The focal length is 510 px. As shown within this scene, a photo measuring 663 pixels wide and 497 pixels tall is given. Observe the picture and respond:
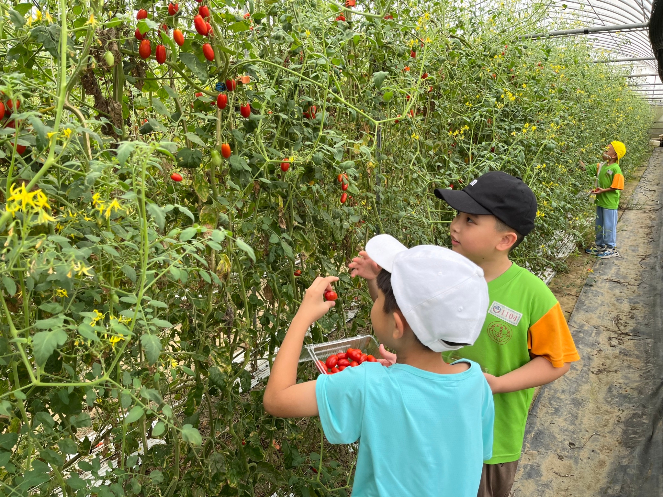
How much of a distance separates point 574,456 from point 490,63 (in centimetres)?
203

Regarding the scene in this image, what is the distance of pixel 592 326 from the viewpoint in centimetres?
375

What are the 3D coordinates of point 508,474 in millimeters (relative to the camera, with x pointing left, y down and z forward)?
(-513, 654, 1472)

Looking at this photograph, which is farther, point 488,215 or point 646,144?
point 646,144

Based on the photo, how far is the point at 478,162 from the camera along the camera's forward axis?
2.64 metres

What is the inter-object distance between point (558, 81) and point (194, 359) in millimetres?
3367

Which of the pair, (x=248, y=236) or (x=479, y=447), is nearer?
(x=479, y=447)

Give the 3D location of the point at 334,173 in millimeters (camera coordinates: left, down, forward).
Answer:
(-9, -232, 1577)

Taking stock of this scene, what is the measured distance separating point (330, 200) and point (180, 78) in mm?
611

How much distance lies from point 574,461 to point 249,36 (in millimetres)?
2327

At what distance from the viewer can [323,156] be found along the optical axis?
4.80 feet

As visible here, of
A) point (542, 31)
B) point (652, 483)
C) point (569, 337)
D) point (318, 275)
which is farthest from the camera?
point (542, 31)

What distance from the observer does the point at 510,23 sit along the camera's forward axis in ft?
9.72

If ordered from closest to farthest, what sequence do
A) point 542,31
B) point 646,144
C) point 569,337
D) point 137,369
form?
point 137,369, point 569,337, point 542,31, point 646,144

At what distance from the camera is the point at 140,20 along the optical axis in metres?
1.00

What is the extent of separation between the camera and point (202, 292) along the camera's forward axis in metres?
1.47

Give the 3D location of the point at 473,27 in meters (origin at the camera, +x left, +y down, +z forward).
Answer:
(-0.76, -1.19, 2.73)

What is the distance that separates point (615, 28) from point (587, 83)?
17.6ft

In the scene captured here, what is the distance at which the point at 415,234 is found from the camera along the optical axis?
2.24 m

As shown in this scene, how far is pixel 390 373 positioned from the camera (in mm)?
937

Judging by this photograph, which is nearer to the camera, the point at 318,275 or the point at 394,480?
the point at 394,480

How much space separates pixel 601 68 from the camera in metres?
6.93

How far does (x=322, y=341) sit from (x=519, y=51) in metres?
2.35
